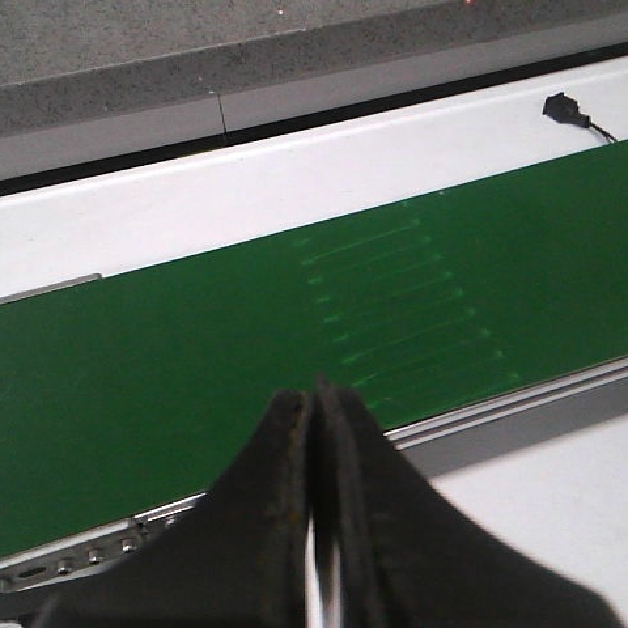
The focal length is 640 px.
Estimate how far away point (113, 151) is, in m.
0.545
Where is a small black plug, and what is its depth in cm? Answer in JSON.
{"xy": [560, 107], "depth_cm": 55.1}
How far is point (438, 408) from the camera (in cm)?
31.5
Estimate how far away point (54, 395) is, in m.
0.333
